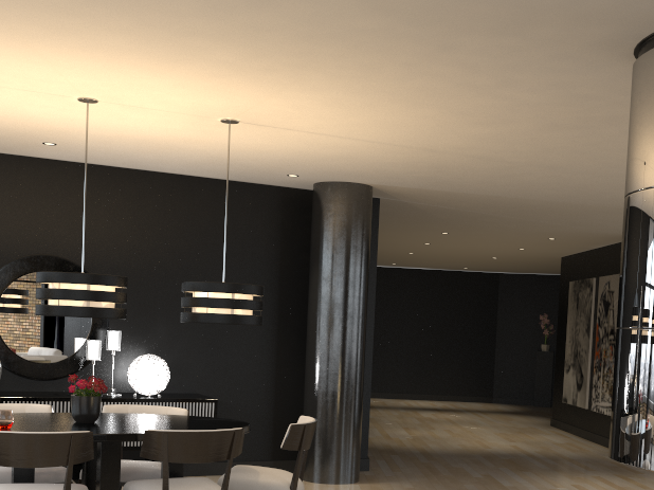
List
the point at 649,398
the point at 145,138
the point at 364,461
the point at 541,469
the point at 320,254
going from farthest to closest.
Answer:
the point at 541,469
the point at 364,461
the point at 320,254
the point at 145,138
the point at 649,398

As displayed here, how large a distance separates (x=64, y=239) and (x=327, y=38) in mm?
4435

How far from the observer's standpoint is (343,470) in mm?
8337

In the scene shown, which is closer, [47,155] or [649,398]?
[649,398]

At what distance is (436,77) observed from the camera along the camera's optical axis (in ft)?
16.3

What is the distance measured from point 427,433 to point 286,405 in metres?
4.55

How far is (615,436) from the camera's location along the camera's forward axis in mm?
4053

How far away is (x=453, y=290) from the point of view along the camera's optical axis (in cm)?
1944

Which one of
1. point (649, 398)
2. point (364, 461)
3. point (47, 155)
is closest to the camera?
point (649, 398)

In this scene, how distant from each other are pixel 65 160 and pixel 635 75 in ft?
17.6

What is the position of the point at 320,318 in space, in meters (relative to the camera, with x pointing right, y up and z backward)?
(-0.06, -0.66, -8.48)

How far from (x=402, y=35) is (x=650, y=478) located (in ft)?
22.4

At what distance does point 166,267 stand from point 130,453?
1.70 metres

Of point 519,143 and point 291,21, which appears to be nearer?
point 291,21

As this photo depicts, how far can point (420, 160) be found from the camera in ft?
24.0

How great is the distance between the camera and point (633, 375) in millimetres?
3937

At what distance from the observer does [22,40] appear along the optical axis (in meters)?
4.75

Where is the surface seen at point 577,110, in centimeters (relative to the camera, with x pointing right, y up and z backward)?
(144, 76, -548)

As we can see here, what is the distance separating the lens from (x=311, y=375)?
8486 mm

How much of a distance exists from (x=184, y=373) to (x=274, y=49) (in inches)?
178

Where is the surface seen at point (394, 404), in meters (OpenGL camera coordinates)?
(1.29, -3.06, -17.72)

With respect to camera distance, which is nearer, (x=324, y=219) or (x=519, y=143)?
(x=519, y=143)

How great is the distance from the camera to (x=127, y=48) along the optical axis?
4.77 m
